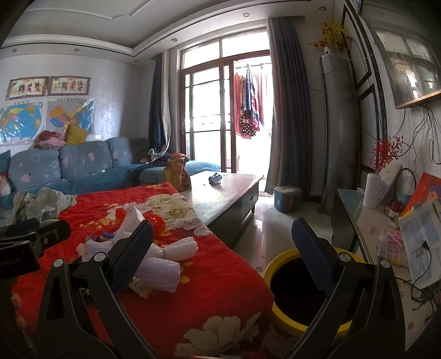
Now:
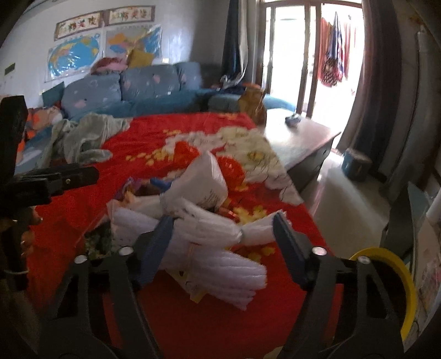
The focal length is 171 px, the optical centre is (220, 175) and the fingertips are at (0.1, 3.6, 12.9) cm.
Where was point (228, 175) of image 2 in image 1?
[153, 225]
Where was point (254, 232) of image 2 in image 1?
[171, 249]
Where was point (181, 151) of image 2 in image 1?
[120, 216]
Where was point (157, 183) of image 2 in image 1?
[107, 236]
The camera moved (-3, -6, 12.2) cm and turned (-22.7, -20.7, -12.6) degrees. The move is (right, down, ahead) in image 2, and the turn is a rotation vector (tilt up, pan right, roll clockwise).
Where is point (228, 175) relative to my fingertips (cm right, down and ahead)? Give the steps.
In image 1: (153, 225)
Lens distortion: too large to triangulate
Estimated depth ≈ 27.1 cm
Right of the camera = (x - centre x) × depth / focal length = (228 - 220) × 27.1 / 171 = 1.3 cm
Down from the camera = (y - centre y) × depth / focal length = (175 - 175) × 27.1 / 171 = 0.0 cm
From the fingertips = (right, down, depth) - fingertips = (1.3, 0.0, 27.1) - (0.1, 3.6, 12.9) = (1.2, -3.6, 14.2) cm
Between the fingers? no
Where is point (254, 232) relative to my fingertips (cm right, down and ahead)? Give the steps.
In image 1: (171, 249)
Lens distortion: too large to triangulate
Estimated depth ≈ 17.6 cm
Right of the camera ≈ 3.7 cm
Down from the camera ≈ 6.2 cm
From the fingertips = (right, down, depth) - fingertips = (3.7, 6.2, 17.6) - (0.1, 3.6, 12.9) = (3.6, 2.6, 4.7) cm
Between the fingers? no
